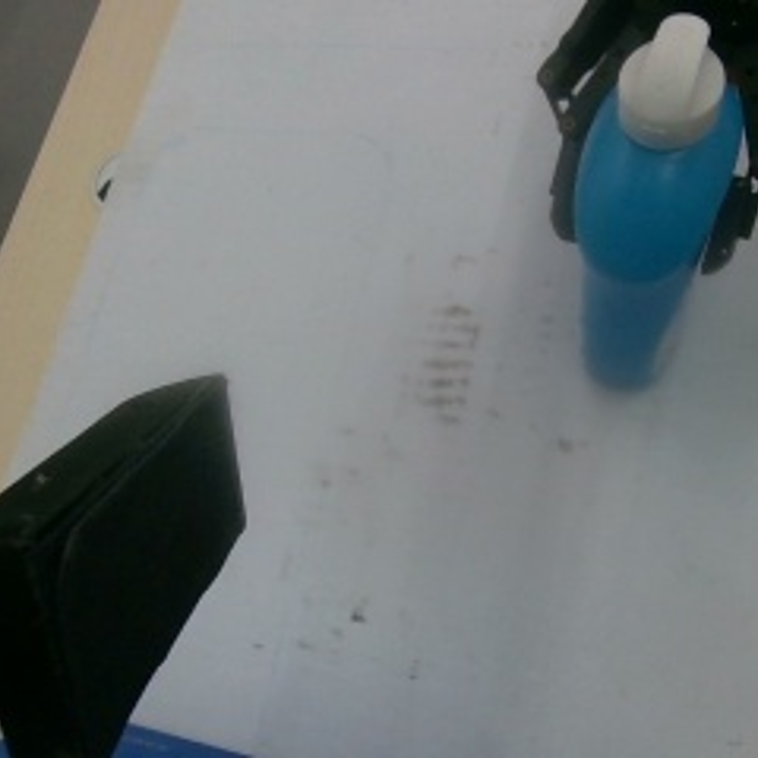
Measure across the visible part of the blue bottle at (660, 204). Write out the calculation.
Real size ≈ 4.8 cm
Edges: (580, 176), (711, 222)
Apparent size = √((711 − 580)² + (222 − 176)²) = 139 px
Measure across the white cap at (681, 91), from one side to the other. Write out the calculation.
Real size ≈ 3.1 cm
Edges: (639, 52), (713, 121)
Apparent size = √((713 − 639)² + (121 − 52)²) = 101 px
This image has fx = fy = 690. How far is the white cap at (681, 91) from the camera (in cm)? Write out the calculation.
Distance = focal length × real size ÷ apparent size = 690 × 3.1 ÷ 101 = 21.2 cm
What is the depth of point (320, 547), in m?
0.376
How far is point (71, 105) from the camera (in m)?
0.537
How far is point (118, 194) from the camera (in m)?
0.473
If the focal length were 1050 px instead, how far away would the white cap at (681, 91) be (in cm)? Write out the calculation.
Distance = focal length × real size ÷ apparent size = 1050 × 3.1 ÷ 101 = 32.2 cm
